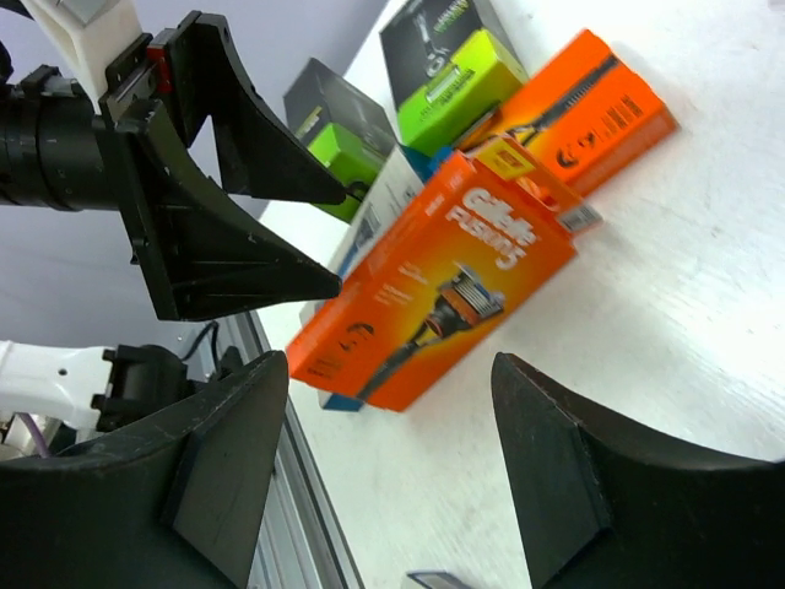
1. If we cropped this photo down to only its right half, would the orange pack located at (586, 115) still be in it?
yes
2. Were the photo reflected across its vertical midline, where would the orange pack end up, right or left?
left
